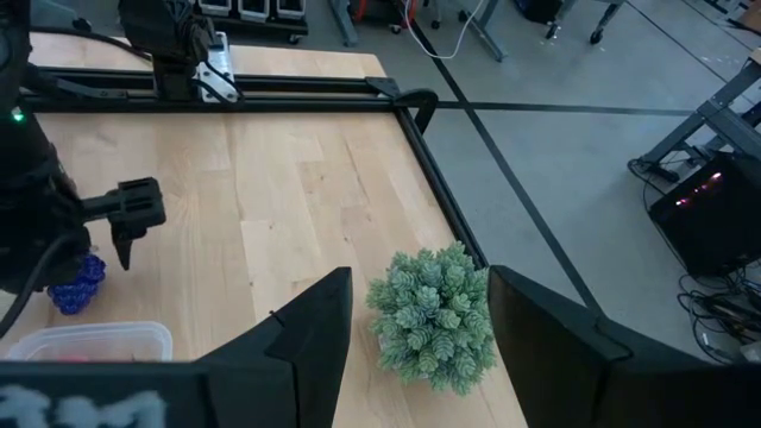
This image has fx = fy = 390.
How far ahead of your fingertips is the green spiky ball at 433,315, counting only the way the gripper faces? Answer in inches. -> about 8.4 in
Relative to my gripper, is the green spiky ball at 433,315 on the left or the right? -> right
